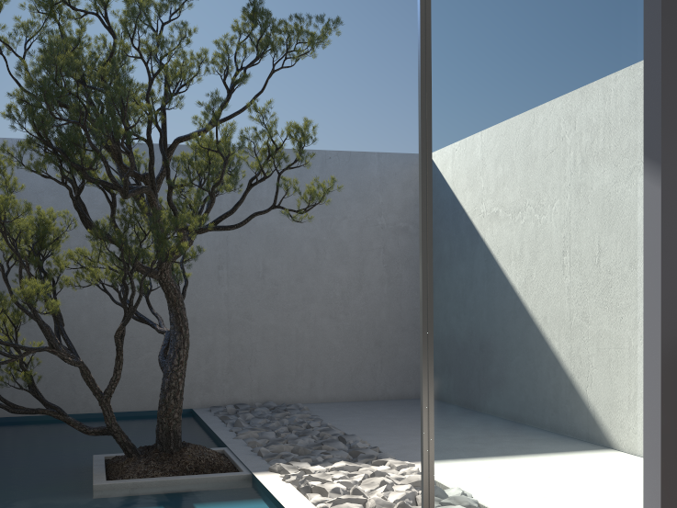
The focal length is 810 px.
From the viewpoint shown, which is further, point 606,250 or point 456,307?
point 606,250

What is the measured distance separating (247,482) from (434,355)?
2669mm

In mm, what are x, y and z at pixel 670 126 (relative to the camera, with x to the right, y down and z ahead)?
(1213, -463, 3073)

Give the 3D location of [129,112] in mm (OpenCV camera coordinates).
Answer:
(-1104, -742, 4323)

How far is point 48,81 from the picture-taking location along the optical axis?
4.08 metres

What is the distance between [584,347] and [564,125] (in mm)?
827

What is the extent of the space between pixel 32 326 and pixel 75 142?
3.96 m

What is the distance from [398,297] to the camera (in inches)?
359

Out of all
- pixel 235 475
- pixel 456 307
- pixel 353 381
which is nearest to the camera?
pixel 456 307

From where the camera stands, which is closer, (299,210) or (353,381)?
(299,210)

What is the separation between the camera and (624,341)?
3107 mm

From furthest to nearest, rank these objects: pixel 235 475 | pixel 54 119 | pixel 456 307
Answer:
pixel 235 475 → pixel 54 119 → pixel 456 307

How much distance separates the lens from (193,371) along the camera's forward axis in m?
8.40

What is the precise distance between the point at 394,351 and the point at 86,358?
3.32 m

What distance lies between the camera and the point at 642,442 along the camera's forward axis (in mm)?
3107

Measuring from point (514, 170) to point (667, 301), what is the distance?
75cm

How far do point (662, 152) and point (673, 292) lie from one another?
0.52m

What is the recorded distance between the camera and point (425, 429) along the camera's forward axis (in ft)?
9.31

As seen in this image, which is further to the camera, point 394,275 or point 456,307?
point 394,275

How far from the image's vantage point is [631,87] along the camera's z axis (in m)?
3.17

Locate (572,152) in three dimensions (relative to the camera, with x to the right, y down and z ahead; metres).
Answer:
(0.87, -0.37, 3.08)

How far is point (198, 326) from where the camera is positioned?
27.7 ft

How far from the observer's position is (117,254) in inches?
325
